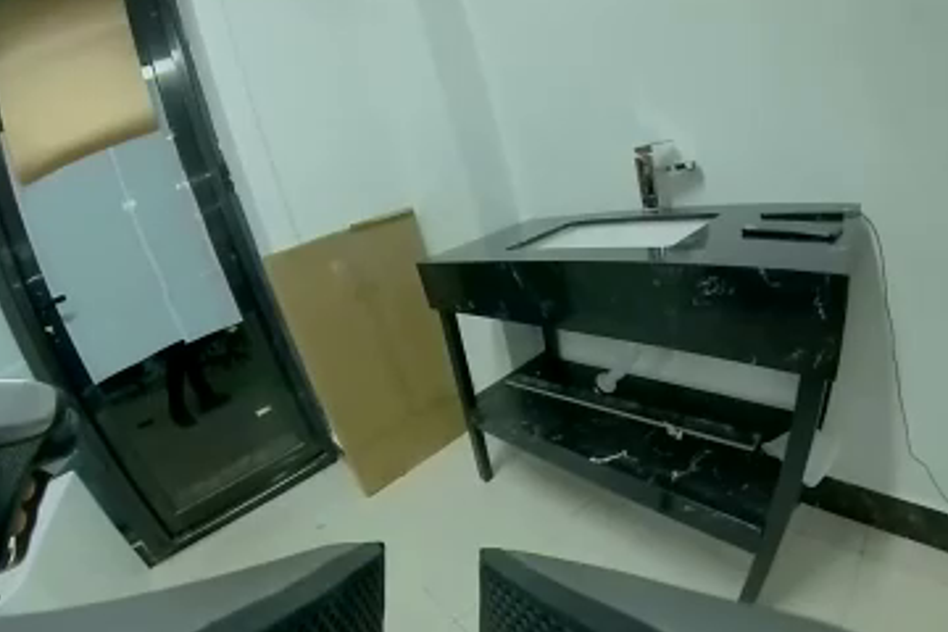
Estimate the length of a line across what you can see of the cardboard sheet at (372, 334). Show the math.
Actual size ≈ 97.8 cm
Endpoints: (337, 234), (418, 463)
Apparent size = √((418 - 337)² + (463 - 234)²) = 243 px
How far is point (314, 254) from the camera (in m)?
1.313
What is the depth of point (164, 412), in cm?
143.8
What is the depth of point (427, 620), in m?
0.988
